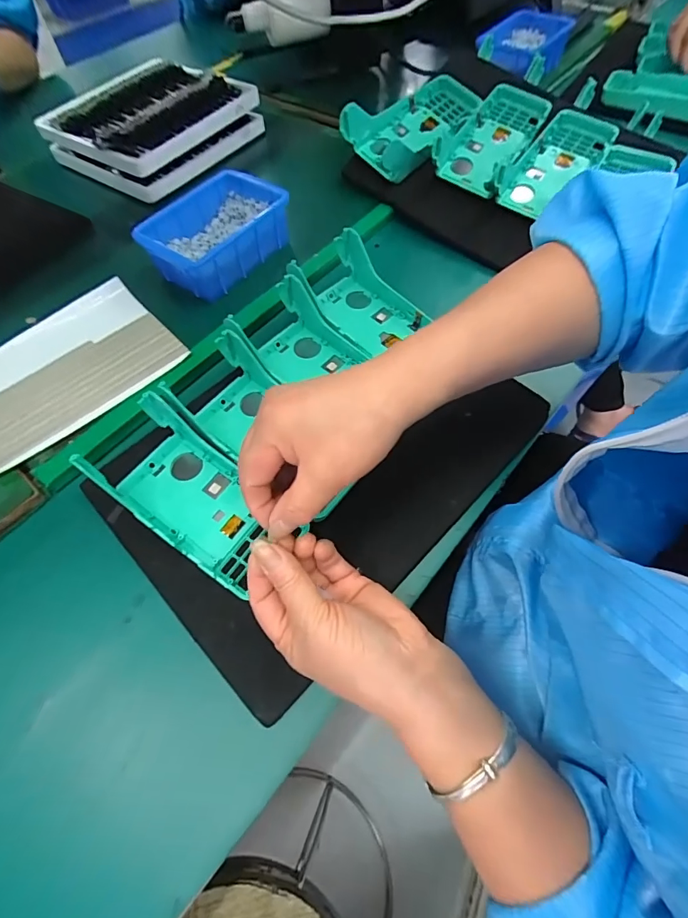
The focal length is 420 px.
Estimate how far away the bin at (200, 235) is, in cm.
46.2
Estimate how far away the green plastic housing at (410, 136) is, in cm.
51.1
